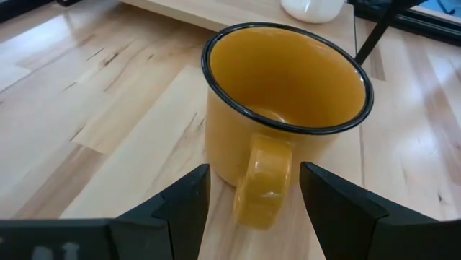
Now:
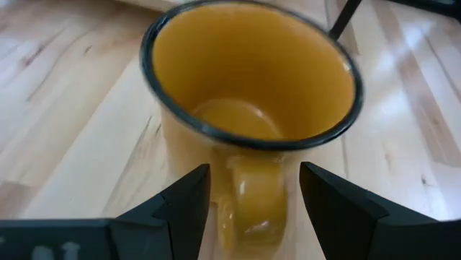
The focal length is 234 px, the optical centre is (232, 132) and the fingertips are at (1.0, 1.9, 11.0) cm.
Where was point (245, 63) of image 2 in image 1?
[278, 75]
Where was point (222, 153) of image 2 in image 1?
[248, 128]
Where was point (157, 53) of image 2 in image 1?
[213, 58]
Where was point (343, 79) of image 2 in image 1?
[357, 86]
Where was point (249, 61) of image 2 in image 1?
[282, 74]
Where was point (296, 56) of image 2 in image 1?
[321, 72]
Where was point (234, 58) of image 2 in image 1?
[270, 70]
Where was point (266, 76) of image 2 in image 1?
[296, 87]
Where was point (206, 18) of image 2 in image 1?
[252, 36]
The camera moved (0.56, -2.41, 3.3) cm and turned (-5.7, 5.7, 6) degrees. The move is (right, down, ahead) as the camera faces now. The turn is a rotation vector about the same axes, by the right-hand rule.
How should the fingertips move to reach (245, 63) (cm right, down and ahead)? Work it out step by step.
In image 1: (278, 75)
Lens distortion: small
Corrected for the turn = (278, 75) rotated by (5.7, -5.7, -6) degrees = (248, 47)
Parallax in y = 47 - 63 = -16 px
Pixels from centre = 47 - 132 = -85 px
Depth = (focal length · move down - pixels from centre · move ahead) / parallax = (234 · (-2.41) - (-85) · 3.3) / (-16) = (-563.94 - (-280.5)) / (-16) = -283.44 / (-16) = 17.7 cm
Right of the camera = (x - centre x) · depth / focal length = (245 - 232) · 17.7 / 234 = 1.0 cm
Down from the camera = (y - centre y) · depth / focal length = (63 - 132) · 17.7 / 234 = -5.2 cm
Offset = (right, down, depth) - fingertips = (1.0, -5.2, 17.7) - (1.0, 1.9, 11.0) = (0.0, -7.1, 6.7) cm
Would closing now pinch that exact spot? no
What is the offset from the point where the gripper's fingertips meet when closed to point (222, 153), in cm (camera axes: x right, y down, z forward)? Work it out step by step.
In image 1: (248, 128)
Lens distortion: small
Corrected for the turn = (248, 128) rotated by (5.7, -5.7, -6) degrees = (223, 104)
Parallax in y = 104 - 153 = -49 px
Pixels from centre = 104 - 132 = -28 px
Depth = (focal length · move down - pixels from centre · move ahead) / parallax = (234 · (-2.41) - (-28) · 3.3) / (-49) = (-563.94 - (-92.4)) / (-49) = -471.54 / (-49) = 9.6 cm
Right of the camera = (x - centre x) · depth / focal length = (222 - 232) · 9.6 / 234 = -0.4 cm
Down from the camera = (y - centre y) · depth / focal length = (153 - 132) · 9.6 / 234 = 0.9 cm
Offset = (right, down, depth) - fingertips = (-0.4, 0.9, 9.6) - (1.0, 1.9, 11.0) = (-1.4, -1.0, -1.4) cm
Would closing now pinch that exact spot? maybe
